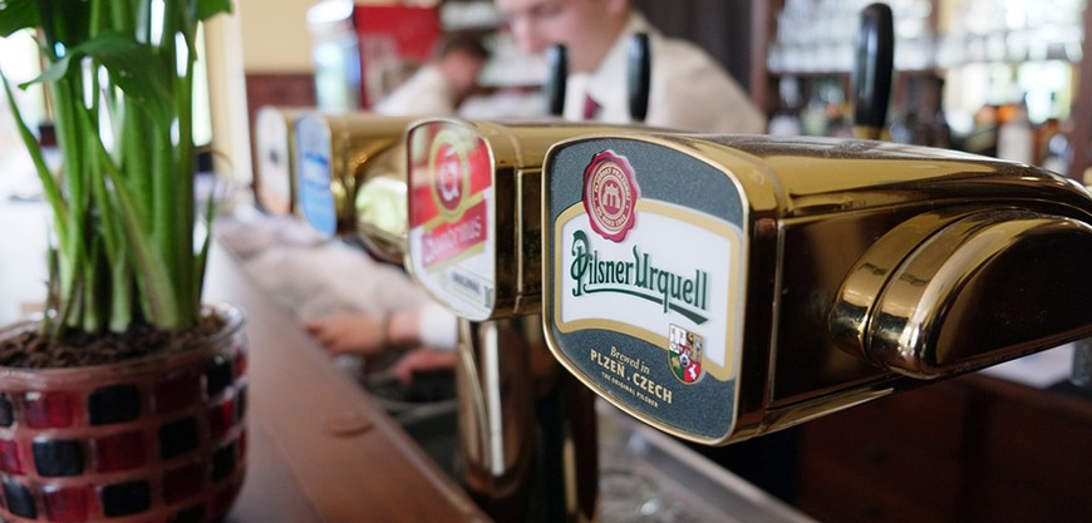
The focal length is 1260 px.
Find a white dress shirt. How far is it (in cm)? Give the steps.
Location: (670, 88)
Edges: (570, 75), (763, 116)
Apparent span = √((763 − 570)² + (116 − 75)²) = 197 px
Real span ≈ 33.6 cm
Depth = focal length × real span / apparent span = 1260 × 33.6 / 197 = 214.9 cm
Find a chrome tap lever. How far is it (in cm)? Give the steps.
Location: (639, 77)
Edges: (638, 122), (640, 33)
Apparent span = √((640 − 638)² + (122 − 33)²) = 89 px
Real span ≈ 7.1 cm
Depth = focal length × real span / apparent span = 1260 × 7.1 / 89 = 100.5 cm
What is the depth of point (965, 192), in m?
0.710
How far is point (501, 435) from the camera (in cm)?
95.2
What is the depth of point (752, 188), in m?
0.659
